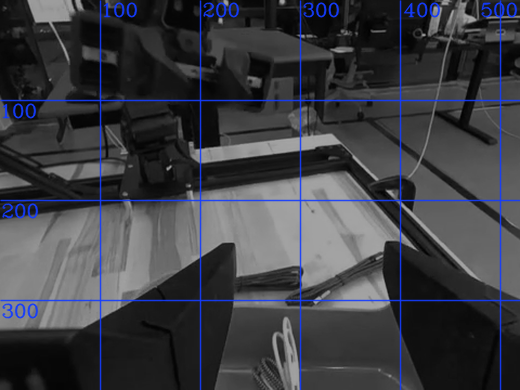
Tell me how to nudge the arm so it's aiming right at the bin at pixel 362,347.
Right 7.1 cm, down 21.1 cm
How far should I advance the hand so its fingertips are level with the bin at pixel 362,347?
17.8 cm
